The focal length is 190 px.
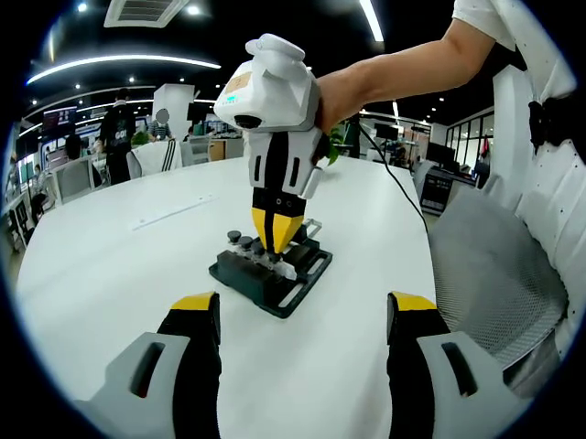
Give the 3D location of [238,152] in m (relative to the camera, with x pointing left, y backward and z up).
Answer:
(1.781, -5.241, 1.768)

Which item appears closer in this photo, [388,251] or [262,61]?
[262,61]

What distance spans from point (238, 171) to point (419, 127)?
21.938 ft

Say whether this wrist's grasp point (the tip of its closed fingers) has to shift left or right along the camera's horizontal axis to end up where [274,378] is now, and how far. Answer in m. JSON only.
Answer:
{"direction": "left", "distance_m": 0.027}

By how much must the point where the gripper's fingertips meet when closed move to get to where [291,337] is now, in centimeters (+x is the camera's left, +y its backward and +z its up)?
(1.2, -6.1, -7.4)

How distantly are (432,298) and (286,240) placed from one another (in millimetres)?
241

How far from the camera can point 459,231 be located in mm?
294

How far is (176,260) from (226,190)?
0.39 metres

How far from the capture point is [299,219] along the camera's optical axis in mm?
190

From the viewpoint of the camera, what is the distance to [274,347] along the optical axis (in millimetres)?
161

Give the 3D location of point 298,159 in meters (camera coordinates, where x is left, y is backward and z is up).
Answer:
(0.001, -0.174, 0.049)

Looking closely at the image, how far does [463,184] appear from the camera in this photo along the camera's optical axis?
2059 millimetres

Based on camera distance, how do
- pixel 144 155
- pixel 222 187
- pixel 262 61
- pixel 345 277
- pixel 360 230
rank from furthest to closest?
pixel 144 155 → pixel 222 187 → pixel 360 230 → pixel 345 277 → pixel 262 61

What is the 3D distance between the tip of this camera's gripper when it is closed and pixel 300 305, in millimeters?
119

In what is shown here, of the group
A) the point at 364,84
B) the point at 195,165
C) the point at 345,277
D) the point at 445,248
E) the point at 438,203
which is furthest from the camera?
the point at 438,203

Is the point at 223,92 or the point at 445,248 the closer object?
the point at 223,92

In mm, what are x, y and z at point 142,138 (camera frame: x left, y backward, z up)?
(2584, -2216, 1224)

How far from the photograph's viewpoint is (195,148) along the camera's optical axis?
2.80 meters

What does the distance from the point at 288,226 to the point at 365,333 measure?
151 mm

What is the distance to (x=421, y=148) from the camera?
15.125ft

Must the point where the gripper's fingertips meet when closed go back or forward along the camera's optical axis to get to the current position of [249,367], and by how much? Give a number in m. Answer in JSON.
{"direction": "forward", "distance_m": 0.020}

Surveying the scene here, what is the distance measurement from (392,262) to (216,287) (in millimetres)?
291

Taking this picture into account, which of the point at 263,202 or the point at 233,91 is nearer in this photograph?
the point at 233,91

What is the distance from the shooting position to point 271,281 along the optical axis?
206mm

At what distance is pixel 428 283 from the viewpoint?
253 millimetres

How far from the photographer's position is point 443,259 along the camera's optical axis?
295 mm

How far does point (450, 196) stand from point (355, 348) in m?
3.04
